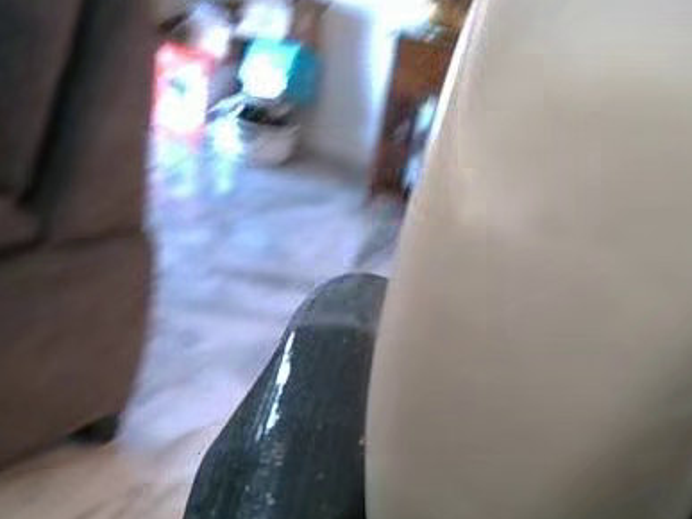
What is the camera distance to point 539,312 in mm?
56

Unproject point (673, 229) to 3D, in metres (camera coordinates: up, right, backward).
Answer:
(0.002, 0.024, -0.052)

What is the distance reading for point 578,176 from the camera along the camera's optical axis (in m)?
0.054

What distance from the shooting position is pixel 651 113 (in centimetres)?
5.2

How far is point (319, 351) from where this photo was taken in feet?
0.211

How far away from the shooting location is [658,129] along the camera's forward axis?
5.2 centimetres

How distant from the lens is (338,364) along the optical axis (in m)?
0.063

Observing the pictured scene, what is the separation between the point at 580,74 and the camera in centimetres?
5.3

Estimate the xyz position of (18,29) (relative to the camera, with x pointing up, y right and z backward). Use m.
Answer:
(0.274, -0.391, -0.896)

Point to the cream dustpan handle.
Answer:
(605,240)

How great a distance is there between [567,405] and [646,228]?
0.015 meters

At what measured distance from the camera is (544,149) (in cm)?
5.5
